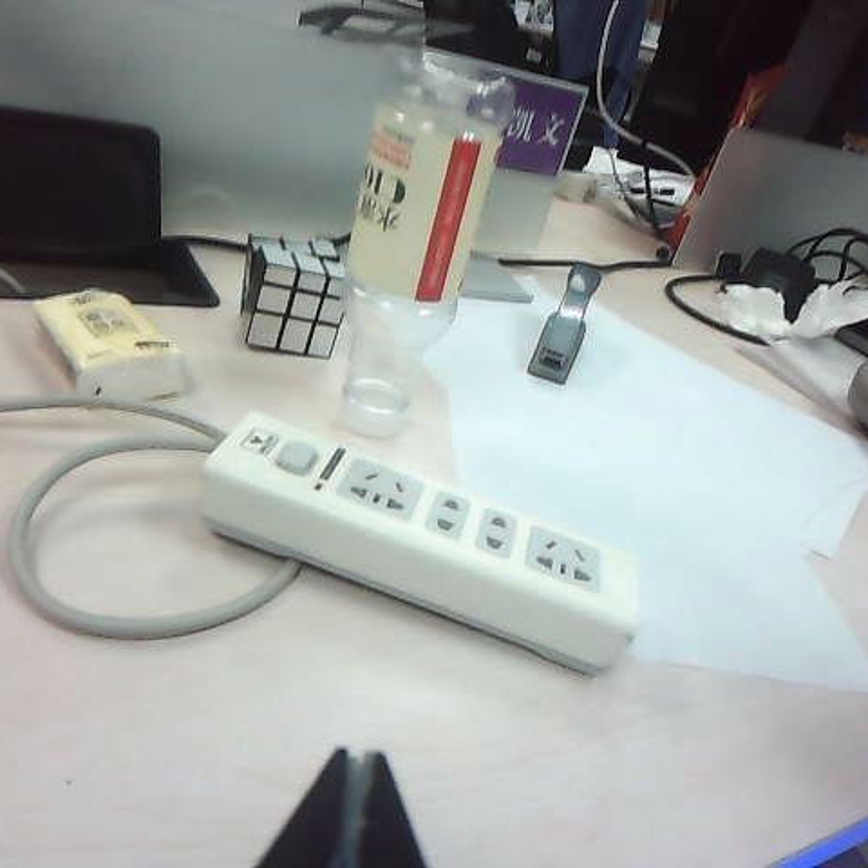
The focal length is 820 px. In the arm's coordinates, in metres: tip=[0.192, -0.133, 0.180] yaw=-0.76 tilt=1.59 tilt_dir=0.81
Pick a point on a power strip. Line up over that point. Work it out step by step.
Power strip: at (420, 536)
Spot straight below the gripper: below the picture
Offset right in the picture ≈ 0.025 m
Offset up in the picture ≈ 0.219 m
Picture right, in the arm's axes = (cos(yaw), sin(yaw)) = (cos(-0.76), sin(-0.76)) = (0.725, -0.689)
Picture up, in the arm's axes = (-sin(yaw), cos(yaw)) = (0.689, 0.725)
Move = offset right × picture right + offset up × picture up = 0.025 × (0.725, -0.689) + 0.219 × (0.689, 0.725) = (0.169, 0.142) m
New position = tip + move = (0.192, -0.133) + (0.169, 0.142) = (0.361, 0.009) m
Distance to move = √(0.169² + 0.142²) = 0.221 m
Lined up already (within 0.02 m)? 0.221 ≥ 0.02, so no
